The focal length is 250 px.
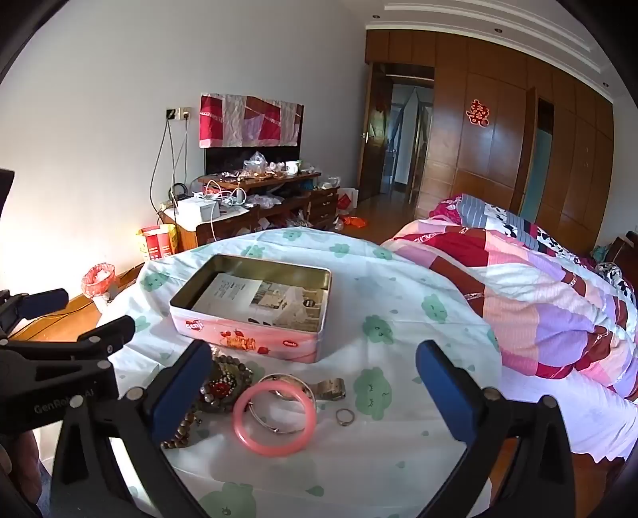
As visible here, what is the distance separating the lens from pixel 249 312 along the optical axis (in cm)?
34.5

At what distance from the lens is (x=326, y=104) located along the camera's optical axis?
2148 mm

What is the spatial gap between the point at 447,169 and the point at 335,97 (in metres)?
1.584

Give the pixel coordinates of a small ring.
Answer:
(345, 416)

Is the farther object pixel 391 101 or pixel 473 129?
pixel 391 101

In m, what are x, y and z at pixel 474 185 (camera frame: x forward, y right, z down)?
(2.332, 1.956, -1.042)

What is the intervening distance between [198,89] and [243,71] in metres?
0.404

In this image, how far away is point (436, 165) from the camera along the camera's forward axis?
2564 millimetres

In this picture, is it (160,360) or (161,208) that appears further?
(161,208)

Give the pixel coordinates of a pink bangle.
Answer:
[275,418]

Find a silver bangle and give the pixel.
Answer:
(292, 381)

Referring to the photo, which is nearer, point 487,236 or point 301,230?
point 301,230

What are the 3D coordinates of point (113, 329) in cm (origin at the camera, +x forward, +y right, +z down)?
(11.0, -12.1, 3.5)

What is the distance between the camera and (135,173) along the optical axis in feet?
3.602

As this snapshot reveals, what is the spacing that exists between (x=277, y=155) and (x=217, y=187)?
0.634 meters

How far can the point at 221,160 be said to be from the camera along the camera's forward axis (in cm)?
143.6

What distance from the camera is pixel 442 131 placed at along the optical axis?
7.580ft

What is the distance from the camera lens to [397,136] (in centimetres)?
393.0

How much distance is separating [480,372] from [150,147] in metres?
1.724

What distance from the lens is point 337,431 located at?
0.202 m

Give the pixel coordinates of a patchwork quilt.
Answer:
[538,286]
